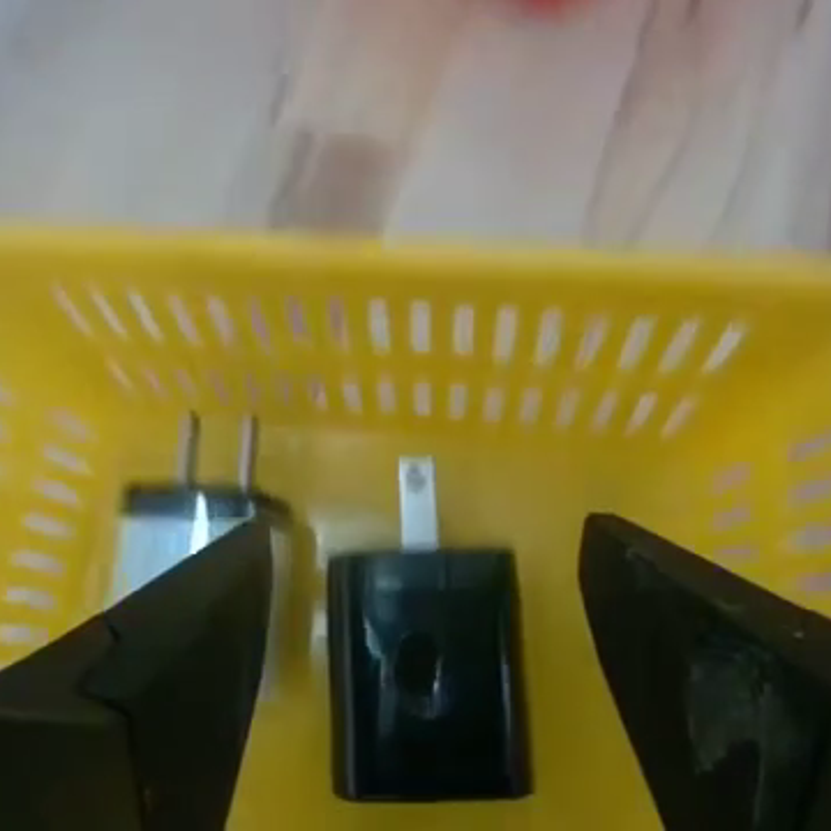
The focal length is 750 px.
**If someone looks at this photo as it is, which side, left or right, should they search for the silver plug at <190, 513>?**
Left

**Counting objects from the left edge of the photo, would the black charger at <421, 672> be counted before the silver plug at <190, 513>?**
No

